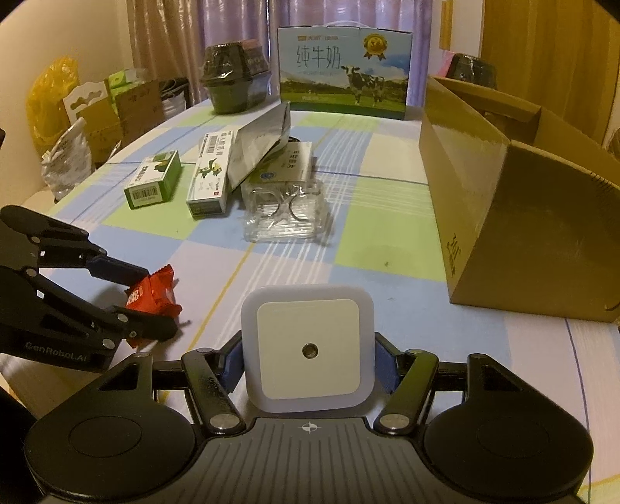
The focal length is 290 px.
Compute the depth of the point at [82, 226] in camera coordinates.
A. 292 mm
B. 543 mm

A. 292 mm

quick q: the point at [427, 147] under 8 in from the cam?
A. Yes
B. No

B. No

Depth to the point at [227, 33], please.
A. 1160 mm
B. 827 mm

A. 1160 mm

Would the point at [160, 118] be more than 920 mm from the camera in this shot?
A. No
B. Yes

B. Yes

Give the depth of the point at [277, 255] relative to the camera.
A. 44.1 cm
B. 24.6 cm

B. 24.6 cm

